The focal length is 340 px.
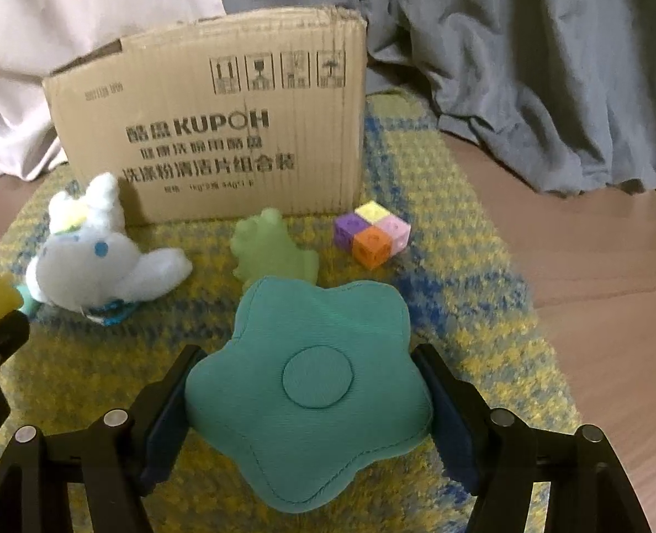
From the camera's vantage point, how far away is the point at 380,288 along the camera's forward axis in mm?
116

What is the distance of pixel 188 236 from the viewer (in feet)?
0.838

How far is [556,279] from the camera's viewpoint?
0.235 m

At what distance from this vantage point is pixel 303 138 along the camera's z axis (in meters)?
0.214

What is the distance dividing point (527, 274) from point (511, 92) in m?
0.280

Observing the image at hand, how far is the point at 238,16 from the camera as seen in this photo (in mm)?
256

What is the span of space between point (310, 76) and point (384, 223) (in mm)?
113

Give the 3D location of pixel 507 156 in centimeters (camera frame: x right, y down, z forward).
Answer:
(20.4, -12.1, 33.2)

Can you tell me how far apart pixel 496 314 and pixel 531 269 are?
0.072m

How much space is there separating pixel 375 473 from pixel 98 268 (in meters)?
0.198

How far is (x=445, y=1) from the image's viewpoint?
0.929 feet

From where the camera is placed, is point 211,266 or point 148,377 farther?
point 211,266

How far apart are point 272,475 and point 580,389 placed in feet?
0.670

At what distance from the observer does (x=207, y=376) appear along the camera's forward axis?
0.093 m

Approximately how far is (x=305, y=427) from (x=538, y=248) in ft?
0.872

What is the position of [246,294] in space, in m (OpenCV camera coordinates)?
(-0.027, 0.009, 0.112)

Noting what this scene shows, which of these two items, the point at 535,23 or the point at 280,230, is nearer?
the point at 280,230

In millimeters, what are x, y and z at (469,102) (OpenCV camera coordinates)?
(178, -200, 361)

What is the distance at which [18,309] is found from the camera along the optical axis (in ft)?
0.406

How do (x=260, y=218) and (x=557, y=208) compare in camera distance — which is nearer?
(x=260, y=218)

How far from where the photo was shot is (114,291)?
0.619 ft
